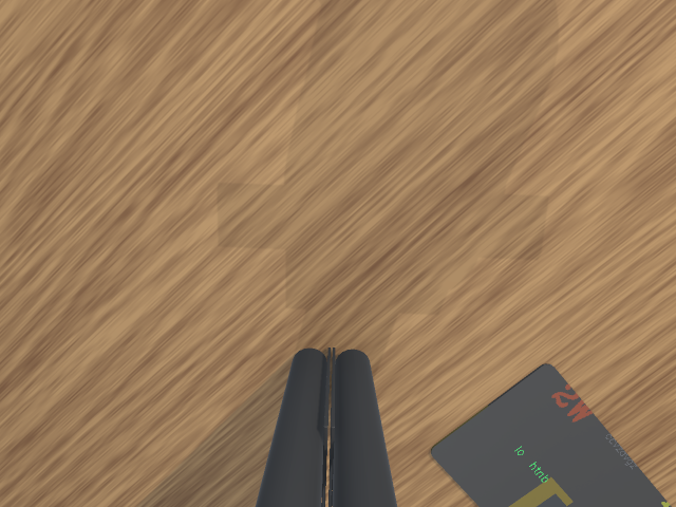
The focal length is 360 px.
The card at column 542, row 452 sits 130 mm from the camera.
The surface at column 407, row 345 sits 125 mm from the camera.
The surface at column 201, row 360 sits 127 mm from the camera.
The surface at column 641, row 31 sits 107 mm from the camera.
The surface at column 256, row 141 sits 114 mm from the camera.
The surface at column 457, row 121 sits 112 mm from the camera.
